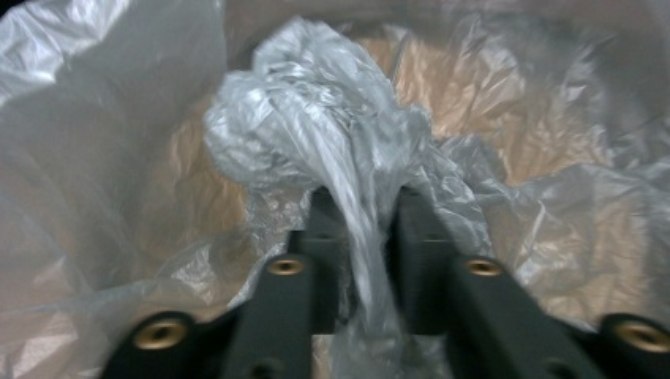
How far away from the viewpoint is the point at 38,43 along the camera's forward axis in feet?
0.282

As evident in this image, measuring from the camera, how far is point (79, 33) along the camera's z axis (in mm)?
91

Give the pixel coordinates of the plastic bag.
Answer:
(348, 158)

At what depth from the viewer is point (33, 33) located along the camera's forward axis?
8.6 centimetres
